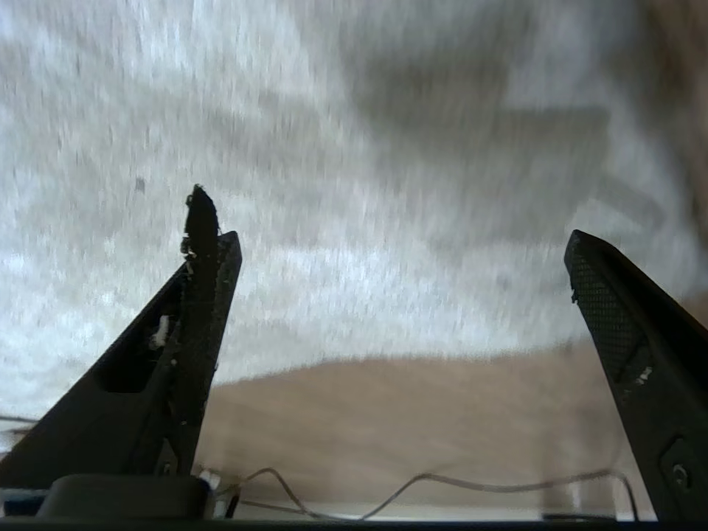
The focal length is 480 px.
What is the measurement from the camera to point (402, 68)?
0.196 metres

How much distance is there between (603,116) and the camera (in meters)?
0.203

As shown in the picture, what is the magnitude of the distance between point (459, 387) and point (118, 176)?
353mm

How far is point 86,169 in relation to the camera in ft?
0.814

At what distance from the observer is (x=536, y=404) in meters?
0.488

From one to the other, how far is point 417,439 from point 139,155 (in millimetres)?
555

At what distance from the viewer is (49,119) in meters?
0.220

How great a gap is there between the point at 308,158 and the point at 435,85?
0.240 ft

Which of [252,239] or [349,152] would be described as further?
[252,239]

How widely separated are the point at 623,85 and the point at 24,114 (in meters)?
0.262

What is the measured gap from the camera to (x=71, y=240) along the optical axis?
0.300 meters

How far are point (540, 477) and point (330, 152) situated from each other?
813mm

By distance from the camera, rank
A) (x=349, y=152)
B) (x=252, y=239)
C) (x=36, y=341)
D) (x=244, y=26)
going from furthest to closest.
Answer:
(x=36, y=341) → (x=252, y=239) → (x=349, y=152) → (x=244, y=26)

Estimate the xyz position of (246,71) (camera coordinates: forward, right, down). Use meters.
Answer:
(0.201, -0.046, -0.081)

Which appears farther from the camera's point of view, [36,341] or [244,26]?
[36,341]

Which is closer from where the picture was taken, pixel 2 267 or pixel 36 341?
pixel 2 267

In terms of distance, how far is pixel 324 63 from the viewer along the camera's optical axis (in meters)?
0.195

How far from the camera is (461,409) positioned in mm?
530

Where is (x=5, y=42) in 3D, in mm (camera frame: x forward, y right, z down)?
(188, -138, -88)

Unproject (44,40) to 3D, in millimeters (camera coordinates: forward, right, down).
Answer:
(188, -122, -89)

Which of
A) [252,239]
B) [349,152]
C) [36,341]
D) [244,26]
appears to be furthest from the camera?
[36,341]

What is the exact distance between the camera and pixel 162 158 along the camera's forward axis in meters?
0.243
